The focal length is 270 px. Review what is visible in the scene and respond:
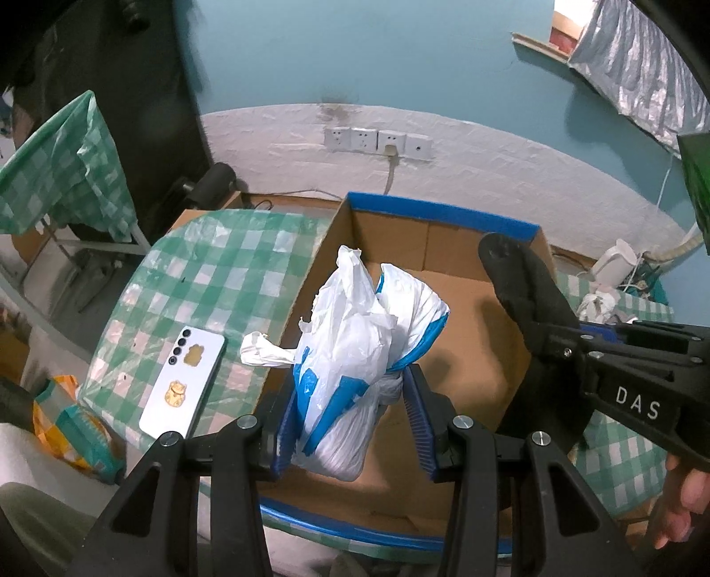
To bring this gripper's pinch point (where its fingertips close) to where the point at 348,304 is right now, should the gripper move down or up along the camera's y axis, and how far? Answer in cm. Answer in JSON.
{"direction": "up", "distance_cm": 3.3}

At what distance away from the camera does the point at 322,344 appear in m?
0.09

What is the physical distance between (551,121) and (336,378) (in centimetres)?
89.9

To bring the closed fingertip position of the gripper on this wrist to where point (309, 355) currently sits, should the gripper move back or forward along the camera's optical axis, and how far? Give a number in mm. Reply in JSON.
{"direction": "back", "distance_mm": 36}

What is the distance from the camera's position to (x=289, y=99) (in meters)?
0.67

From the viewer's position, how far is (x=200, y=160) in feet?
2.76

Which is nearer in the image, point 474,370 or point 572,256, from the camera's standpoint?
point 474,370

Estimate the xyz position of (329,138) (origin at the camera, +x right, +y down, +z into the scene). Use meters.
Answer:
(-0.079, -0.525, 0.777)

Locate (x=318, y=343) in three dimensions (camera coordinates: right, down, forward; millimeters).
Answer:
(-12, 15, 93)

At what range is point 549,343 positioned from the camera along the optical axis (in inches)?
4.59

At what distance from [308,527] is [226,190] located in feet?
3.41

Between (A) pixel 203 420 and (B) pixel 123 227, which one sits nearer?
(A) pixel 203 420

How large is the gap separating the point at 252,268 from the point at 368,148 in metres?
0.62

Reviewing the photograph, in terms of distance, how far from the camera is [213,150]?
871 millimetres

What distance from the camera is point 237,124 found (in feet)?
2.51

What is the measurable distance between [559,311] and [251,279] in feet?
1.21

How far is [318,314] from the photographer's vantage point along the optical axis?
0.320ft

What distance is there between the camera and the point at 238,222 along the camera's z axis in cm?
41.7

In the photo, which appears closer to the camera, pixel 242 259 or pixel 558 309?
pixel 558 309

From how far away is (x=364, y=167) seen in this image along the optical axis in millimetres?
847

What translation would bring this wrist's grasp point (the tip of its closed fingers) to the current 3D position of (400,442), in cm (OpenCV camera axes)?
(4.8, 10.9, 11.3)

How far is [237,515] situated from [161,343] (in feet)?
1.20

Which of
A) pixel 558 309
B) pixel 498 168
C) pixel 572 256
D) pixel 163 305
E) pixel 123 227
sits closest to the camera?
pixel 558 309

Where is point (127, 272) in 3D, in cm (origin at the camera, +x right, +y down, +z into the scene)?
(-96.7, -11.3, 86.3)

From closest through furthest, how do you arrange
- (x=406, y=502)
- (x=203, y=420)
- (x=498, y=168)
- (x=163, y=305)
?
1. (x=406, y=502)
2. (x=203, y=420)
3. (x=163, y=305)
4. (x=498, y=168)

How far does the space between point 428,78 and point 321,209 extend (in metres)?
0.63

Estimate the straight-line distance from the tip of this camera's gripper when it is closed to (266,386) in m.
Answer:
0.08
